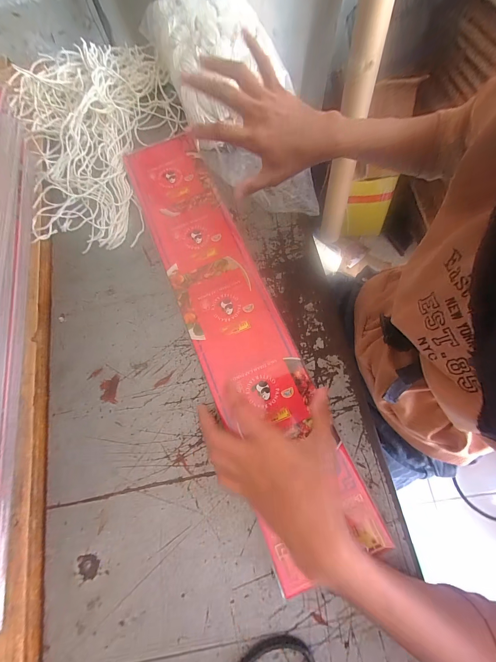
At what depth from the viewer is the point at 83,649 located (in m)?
0.244

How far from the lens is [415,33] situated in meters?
0.744

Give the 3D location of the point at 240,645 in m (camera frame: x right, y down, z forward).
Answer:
(-0.007, 0.275, 0.238)

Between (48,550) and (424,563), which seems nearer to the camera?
(48,550)

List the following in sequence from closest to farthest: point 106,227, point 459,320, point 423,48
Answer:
point 459,320 → point 106,227 → point 423,48

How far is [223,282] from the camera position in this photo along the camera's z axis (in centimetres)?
33.9

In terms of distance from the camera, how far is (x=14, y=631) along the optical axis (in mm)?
244

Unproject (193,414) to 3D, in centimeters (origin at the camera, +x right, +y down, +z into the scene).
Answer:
(-6.0, 9.1, 29.9)

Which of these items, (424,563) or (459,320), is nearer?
(459,320)

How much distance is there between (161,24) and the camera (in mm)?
401

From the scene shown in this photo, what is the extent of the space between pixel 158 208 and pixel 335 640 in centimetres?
50.0

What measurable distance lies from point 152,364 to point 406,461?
42.8cm

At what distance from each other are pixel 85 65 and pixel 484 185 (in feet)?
1.955

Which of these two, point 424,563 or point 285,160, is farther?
point 424,563

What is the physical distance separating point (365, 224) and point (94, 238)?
3.664 feet

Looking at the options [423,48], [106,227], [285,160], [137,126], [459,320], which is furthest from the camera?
[423,48]

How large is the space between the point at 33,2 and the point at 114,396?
1.116m

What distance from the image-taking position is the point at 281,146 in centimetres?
29.3

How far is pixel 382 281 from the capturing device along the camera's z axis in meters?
0.446

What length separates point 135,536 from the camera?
26.7cm

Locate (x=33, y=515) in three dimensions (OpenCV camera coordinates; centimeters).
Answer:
(-21.7, 18.6, 27.5)

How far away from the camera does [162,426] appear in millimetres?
298

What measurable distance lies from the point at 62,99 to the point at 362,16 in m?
0.574
